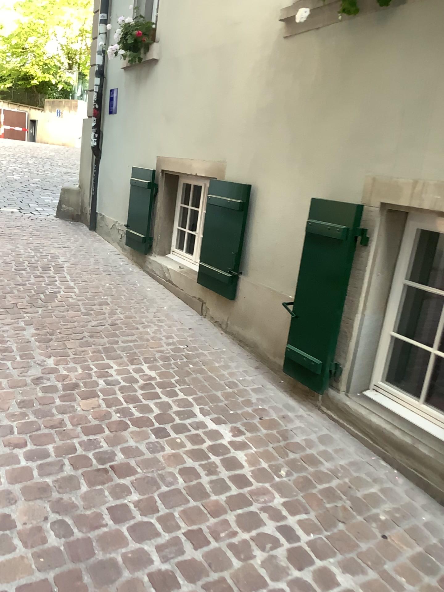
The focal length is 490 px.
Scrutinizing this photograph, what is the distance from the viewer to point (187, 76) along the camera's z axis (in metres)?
4.25

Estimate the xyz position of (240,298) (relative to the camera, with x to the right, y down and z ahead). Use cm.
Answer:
(14, 6, 353)

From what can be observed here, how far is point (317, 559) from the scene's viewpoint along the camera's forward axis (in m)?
1.72

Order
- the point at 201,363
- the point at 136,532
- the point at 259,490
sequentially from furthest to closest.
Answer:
the point at 201,363
the point at 259,490
the point at 136,532

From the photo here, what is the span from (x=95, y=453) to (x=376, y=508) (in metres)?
1.20

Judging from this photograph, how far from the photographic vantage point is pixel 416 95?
2.23m

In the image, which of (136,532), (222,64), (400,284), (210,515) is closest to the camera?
(136,532)

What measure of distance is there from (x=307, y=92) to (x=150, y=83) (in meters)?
2.60

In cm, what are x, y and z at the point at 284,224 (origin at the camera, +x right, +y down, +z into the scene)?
(40, -41, 312)

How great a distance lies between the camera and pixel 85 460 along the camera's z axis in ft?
6.62

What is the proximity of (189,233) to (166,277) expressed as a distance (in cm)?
47

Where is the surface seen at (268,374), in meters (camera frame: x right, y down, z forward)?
(0.30, 0.54, 3.12)

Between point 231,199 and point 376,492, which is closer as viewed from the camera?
point 376,492

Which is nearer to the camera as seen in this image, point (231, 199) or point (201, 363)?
point (201, 363)

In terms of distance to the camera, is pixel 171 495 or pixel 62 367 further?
pixel 62 367

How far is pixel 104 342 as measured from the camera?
318 cm

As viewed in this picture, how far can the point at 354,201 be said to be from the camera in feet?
8.64

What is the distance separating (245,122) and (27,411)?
2.38 metres

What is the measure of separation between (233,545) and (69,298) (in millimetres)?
2618

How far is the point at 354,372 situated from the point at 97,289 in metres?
2.39

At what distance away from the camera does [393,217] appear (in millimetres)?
2529

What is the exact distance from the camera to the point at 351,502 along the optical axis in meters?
2.06

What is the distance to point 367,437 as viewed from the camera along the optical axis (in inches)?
97.3
